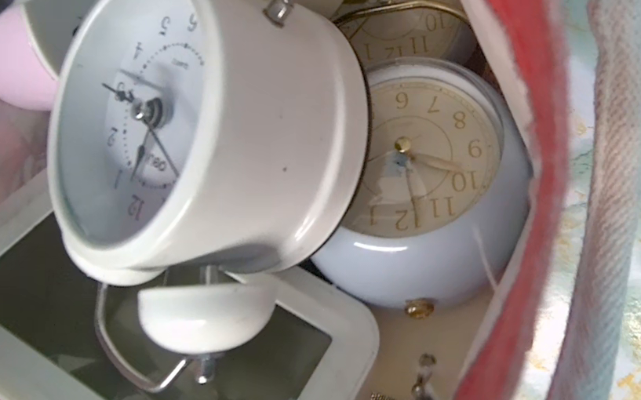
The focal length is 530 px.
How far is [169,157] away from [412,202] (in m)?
0.075

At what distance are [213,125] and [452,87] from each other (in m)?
0.089

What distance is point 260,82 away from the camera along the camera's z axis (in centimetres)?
13.6

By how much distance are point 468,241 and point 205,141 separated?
0.295 feet

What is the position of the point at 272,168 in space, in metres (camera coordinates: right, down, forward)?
(-0.011, -0.009, 0.143)

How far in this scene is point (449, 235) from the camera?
170 millimetres

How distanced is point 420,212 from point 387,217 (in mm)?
11

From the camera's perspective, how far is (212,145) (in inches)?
5.11

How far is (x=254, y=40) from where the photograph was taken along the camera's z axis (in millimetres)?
137

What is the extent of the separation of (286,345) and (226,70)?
0.089 metres

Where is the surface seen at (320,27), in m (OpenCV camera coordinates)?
(0.001, -0.050, 0.158)

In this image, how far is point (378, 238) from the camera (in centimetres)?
17.4

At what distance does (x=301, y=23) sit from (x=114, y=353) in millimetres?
109

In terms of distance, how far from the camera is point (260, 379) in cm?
17.5

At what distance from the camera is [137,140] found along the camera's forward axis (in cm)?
16.6

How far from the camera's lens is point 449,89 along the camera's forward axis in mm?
179

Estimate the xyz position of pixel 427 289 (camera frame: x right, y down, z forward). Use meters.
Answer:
(0.037, 0.027, 0.177)

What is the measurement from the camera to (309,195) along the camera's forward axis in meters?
0.154
